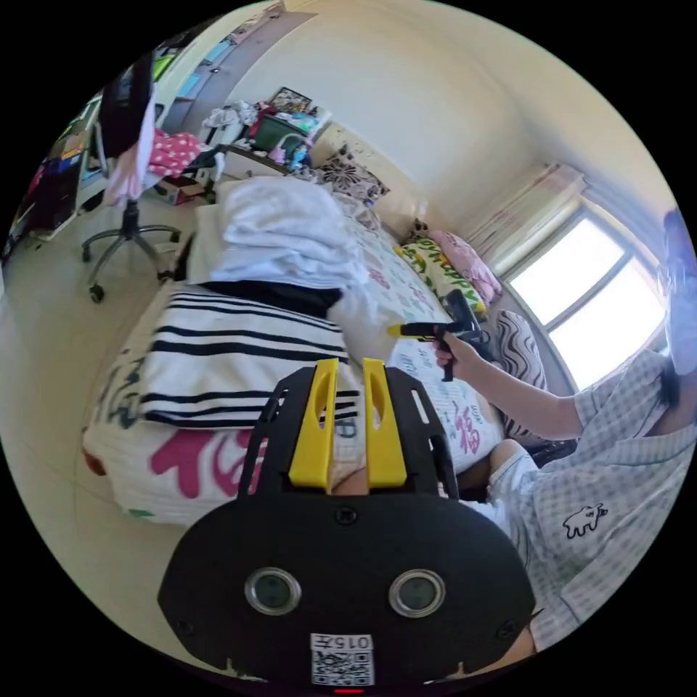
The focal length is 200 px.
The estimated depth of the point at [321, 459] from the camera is 0.07 m.
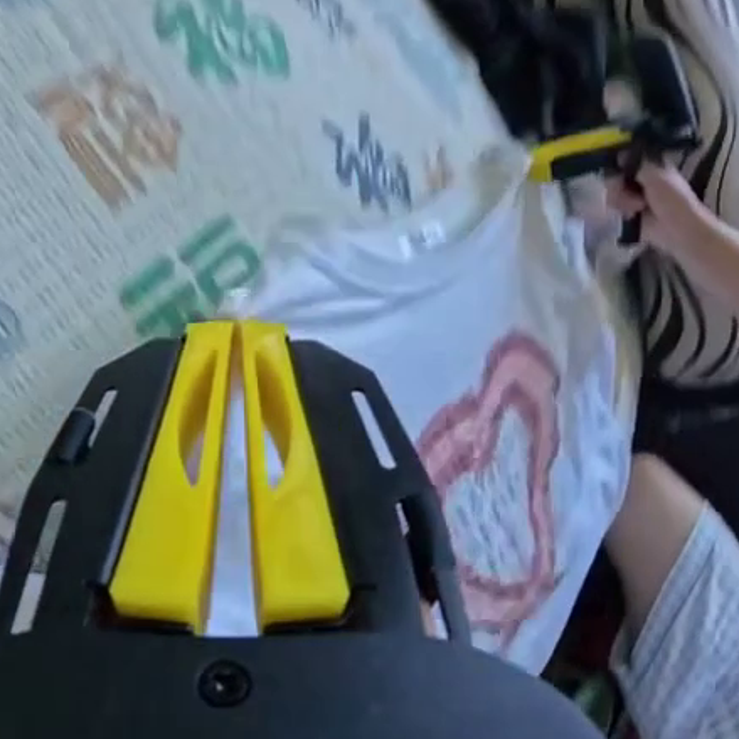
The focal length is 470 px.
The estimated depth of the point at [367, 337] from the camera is 0.30 m.
